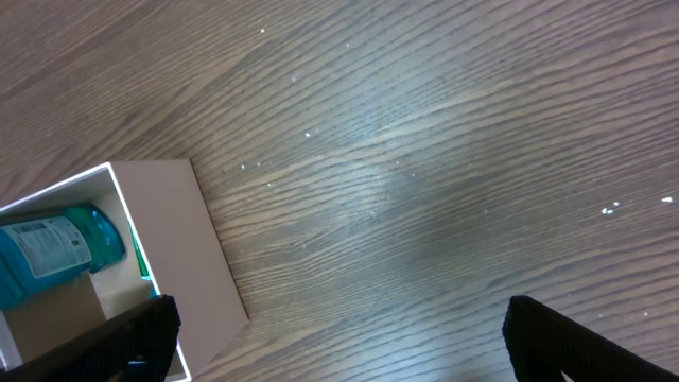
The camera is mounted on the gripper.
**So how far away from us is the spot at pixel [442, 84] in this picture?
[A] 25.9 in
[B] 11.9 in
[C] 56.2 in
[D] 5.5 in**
B

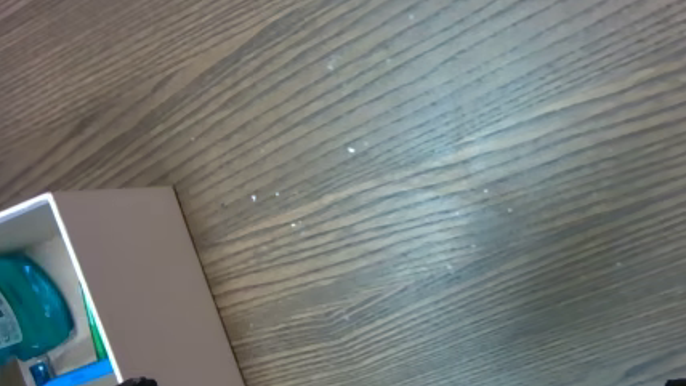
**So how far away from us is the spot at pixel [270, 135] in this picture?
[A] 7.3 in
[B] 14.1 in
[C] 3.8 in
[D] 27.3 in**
B

